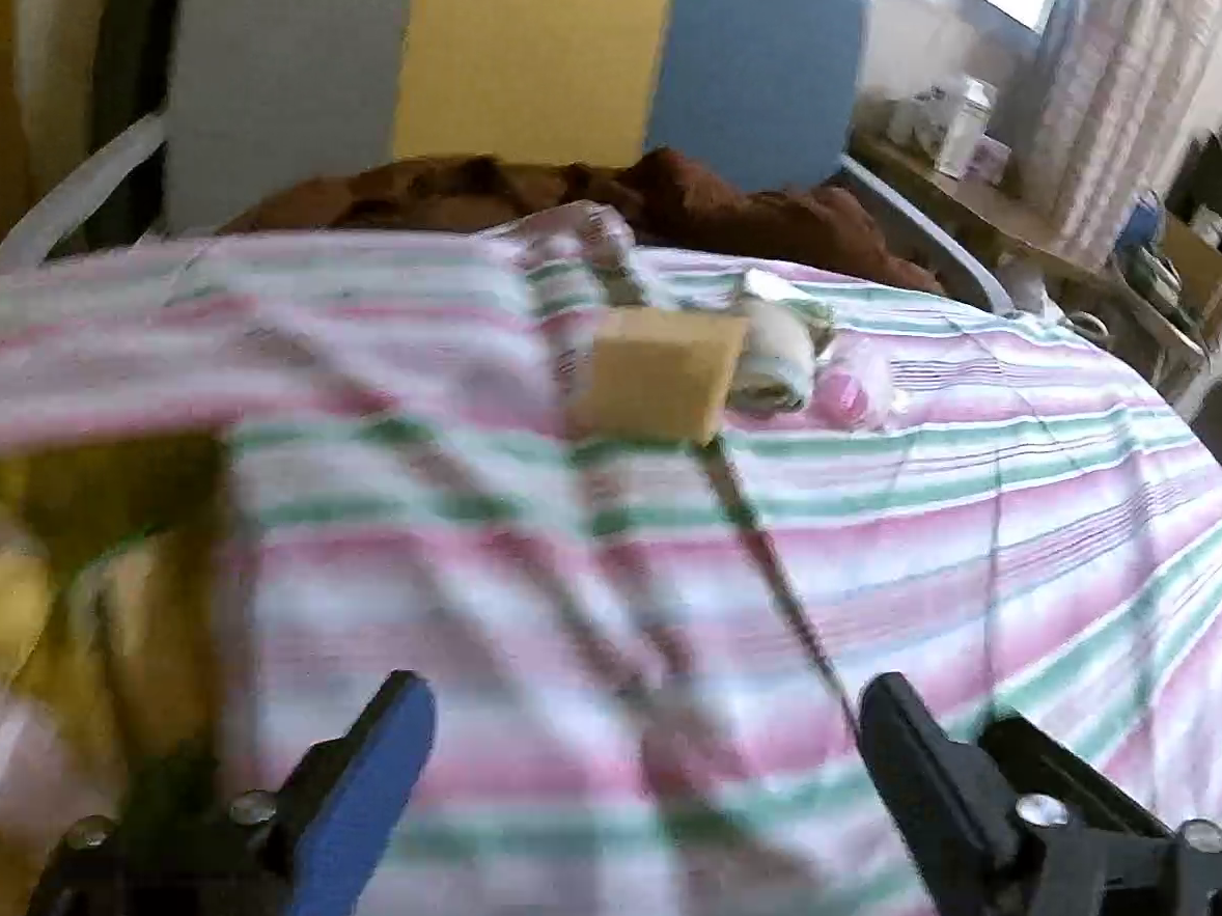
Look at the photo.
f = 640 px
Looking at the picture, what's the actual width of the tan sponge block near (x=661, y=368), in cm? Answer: 6.5 centimetres
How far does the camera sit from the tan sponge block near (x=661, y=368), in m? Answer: 0.288 metres
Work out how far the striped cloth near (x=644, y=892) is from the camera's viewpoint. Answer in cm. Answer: 17.9 centimetres
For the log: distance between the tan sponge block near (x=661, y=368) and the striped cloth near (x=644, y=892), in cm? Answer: 21.7 centimetres
